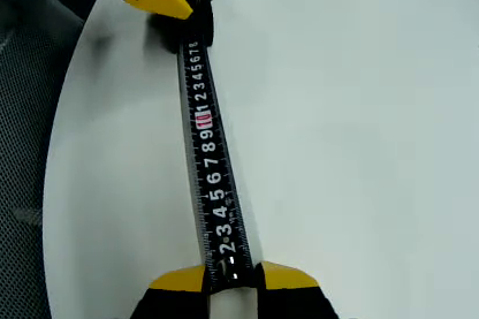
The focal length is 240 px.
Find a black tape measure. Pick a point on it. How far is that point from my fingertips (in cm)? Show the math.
Where the fingertips would meet: pixel (242, 261), depth ≈ 12.5 cm
Black tape measure: pixel (220, 221), depth ≈ 12.6 cm
Ahead = object depth - fingertip depth = 12.6 - 12.5 = 0.1 cm
Right of the fingertips ≈ -1.2 cm
Down from the fingertips ≈ -2.4 cm
Straight-line distance = √(ahead² + right² + down²) = √(0.1² + (-1.2)² + (-2.4)²) = 2.7 cm
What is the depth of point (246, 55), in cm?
19.6
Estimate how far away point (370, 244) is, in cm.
12.7
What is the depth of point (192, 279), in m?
0.090
